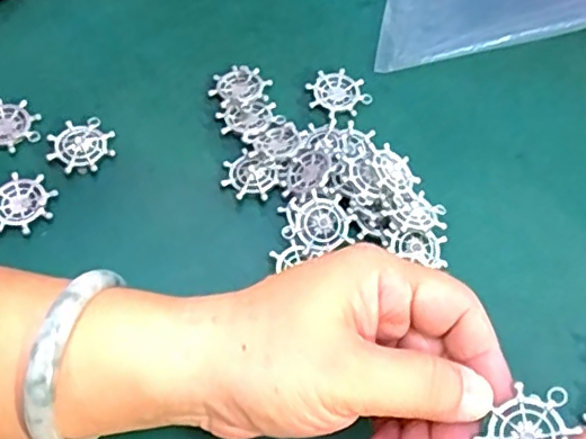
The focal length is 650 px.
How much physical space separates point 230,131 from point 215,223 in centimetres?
5.4

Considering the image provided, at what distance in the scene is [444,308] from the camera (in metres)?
0.23

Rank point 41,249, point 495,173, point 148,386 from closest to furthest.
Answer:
1. point 148,386
2. point 41,249
3. point 495,173

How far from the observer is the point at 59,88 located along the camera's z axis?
351 mm

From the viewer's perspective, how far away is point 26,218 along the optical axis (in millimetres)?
310

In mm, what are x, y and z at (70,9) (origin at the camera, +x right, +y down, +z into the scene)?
(-131, -124, 385)

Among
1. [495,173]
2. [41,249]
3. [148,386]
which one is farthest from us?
[495,173]

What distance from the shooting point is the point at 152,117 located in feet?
1.16

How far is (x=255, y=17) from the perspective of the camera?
395 millimetres

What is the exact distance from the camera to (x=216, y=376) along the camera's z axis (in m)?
0.21

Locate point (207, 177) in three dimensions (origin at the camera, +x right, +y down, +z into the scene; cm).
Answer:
(-4.4, -2.2, 33.4)

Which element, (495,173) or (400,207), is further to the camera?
(495,173)

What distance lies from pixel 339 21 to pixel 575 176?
0.16 meters

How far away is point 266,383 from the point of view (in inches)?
8.16

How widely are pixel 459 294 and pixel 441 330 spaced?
15mm

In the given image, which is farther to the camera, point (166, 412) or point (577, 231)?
point (577, 231)

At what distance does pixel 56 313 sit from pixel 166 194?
0.380 feet

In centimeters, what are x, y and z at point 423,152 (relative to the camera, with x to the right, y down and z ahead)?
(7.0, -3.6, 35.3)

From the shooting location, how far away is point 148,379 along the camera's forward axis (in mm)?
220

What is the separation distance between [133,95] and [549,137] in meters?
0.23

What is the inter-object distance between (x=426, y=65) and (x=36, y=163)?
21.7 centimetres

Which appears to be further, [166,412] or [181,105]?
[181,105]

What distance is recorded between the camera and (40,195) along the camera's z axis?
0.32 m
